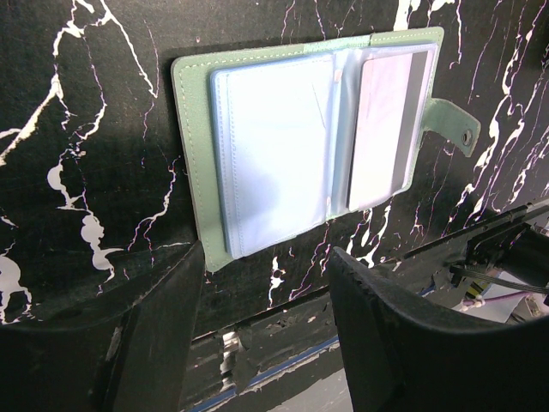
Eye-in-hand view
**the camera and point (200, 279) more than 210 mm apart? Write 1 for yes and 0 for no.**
0

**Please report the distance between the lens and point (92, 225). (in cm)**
Point (92, 225) sits about 13.7 cm away.

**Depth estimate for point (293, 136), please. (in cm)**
Approximately 16.4 cm.

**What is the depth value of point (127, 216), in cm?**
Depth: 14.3 cm.

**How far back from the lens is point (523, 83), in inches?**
Approximately 10.6 in.

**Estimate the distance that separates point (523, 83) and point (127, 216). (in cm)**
~31.3 cm

